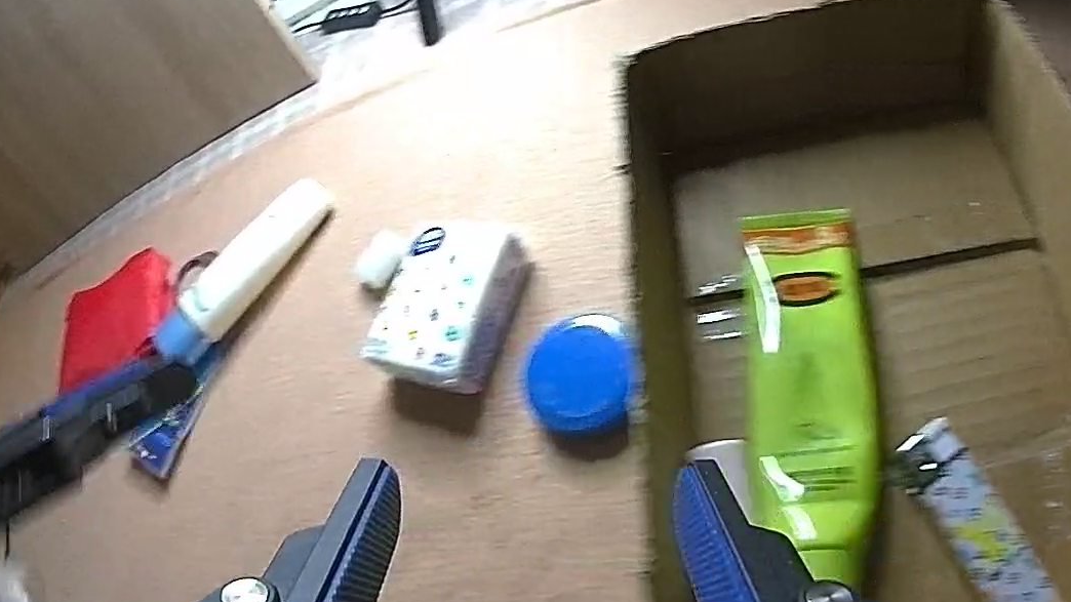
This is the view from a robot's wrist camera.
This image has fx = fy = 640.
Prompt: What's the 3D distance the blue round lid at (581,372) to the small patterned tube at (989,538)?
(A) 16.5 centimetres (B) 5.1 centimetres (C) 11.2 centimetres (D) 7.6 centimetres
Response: A

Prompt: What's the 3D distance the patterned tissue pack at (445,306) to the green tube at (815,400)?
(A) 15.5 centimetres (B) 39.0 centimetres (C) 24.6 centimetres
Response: A

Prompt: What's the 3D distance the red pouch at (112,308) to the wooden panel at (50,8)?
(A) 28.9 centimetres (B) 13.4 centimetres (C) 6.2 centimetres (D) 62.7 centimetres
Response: A

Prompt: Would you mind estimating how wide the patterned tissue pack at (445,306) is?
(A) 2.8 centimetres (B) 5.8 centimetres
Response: B

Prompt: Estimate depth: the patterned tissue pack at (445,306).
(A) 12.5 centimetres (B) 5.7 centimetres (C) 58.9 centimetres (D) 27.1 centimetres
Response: D

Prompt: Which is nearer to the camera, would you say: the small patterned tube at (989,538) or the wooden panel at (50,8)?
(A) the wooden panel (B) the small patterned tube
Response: B

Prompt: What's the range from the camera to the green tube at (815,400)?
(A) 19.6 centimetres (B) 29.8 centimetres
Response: A

